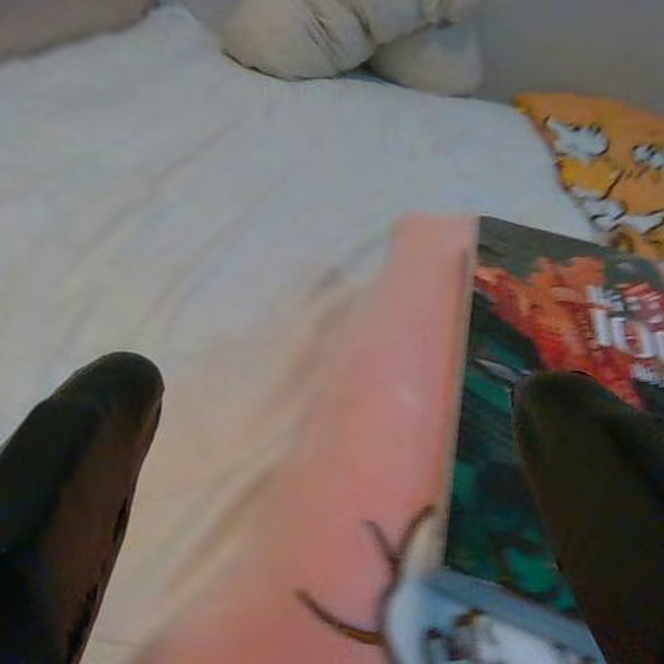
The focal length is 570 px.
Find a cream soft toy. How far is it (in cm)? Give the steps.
Pixel: (417, 42)
Edge pixels: (224, 47), (477, 47)
Size in pixels = 477 - 224 = 253 px
Real size ≈ 44.7 cm
Depth = focal length · real size / size in pixels = 570 · 44.7 / 253 = 100.7 cm
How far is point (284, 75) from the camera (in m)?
0.907
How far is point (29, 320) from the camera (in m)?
0.377
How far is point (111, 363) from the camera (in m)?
0.097
